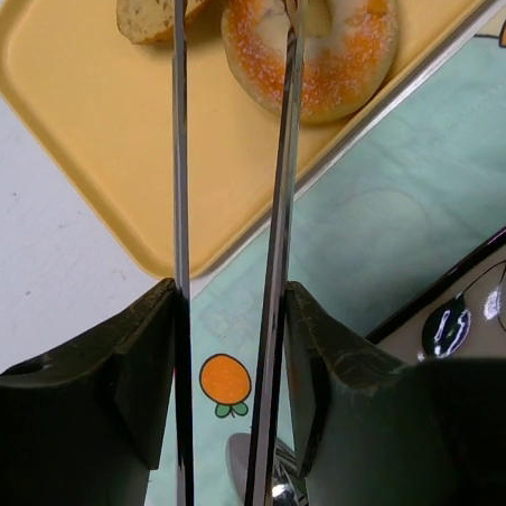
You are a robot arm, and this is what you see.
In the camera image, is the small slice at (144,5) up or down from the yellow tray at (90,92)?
Up.
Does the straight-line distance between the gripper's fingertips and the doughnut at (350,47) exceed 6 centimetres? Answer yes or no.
Yes.
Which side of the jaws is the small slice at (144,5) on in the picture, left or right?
Left.
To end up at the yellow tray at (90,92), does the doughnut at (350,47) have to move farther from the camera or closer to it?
Farther.
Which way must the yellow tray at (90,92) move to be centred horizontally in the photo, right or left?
Right.
